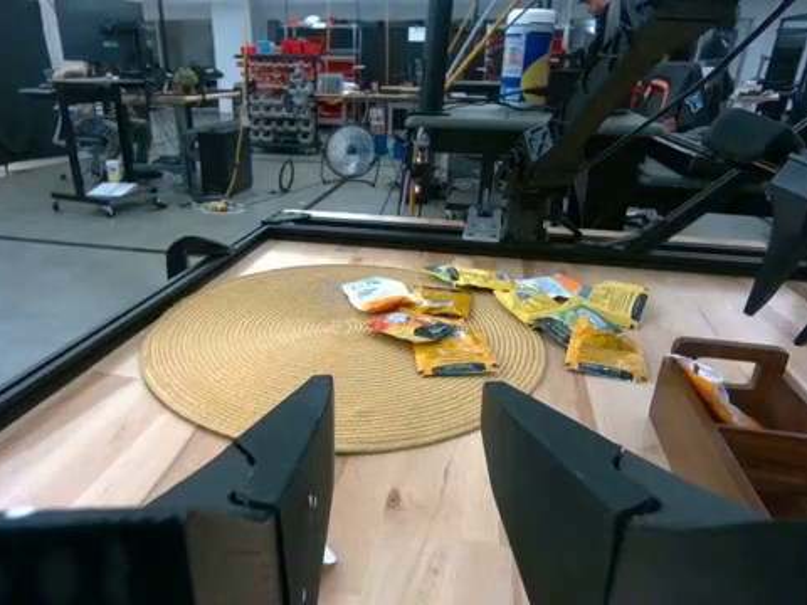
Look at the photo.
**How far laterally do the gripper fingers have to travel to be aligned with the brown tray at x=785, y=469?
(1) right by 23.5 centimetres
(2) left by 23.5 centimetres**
1

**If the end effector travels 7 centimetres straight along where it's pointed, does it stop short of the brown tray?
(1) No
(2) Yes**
2

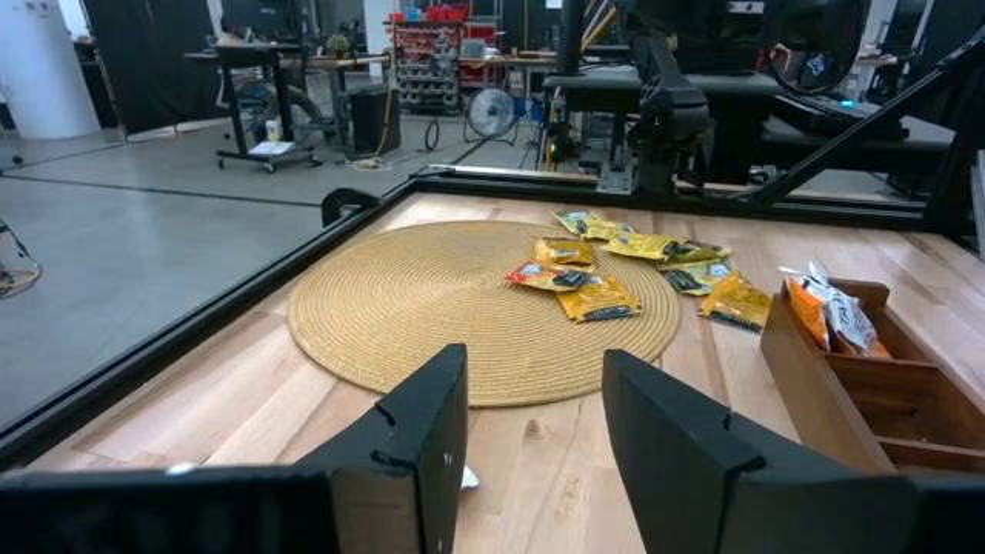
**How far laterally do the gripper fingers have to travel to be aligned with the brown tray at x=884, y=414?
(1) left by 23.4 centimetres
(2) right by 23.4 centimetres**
2

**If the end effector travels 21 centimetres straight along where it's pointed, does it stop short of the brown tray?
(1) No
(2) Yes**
1

